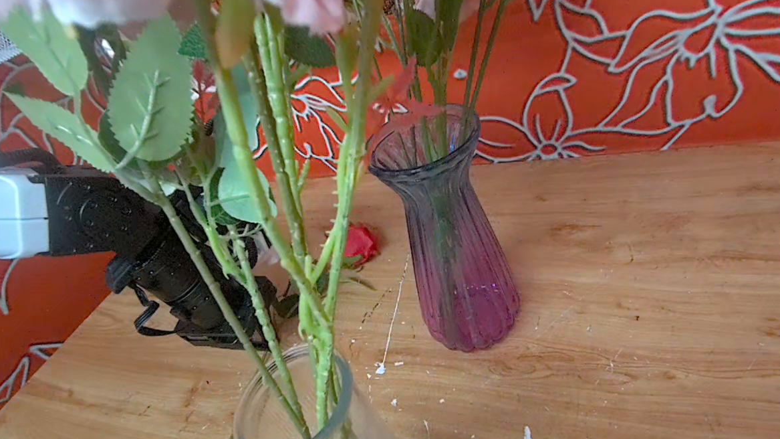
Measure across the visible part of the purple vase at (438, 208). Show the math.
True span ≈ 22.8 cm
Endpoints: (417, 113), (471, 351)
Span in pixels = √((471 − 417)² + (351 − 113)²) = 244 px
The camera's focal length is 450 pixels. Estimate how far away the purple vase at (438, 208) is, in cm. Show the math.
Depth = focal length × true span ÷ span in pixels = 450 × 22.8 ÷ 244 = 42.0 cm
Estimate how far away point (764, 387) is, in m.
0.36
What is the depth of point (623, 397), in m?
0.39
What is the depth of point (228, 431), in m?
0.49
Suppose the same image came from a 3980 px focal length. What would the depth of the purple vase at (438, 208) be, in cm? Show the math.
Depth = focal length × true span ÷ span in pixels = 3980 × 22.8 ÷ 244 = 371.9 cm
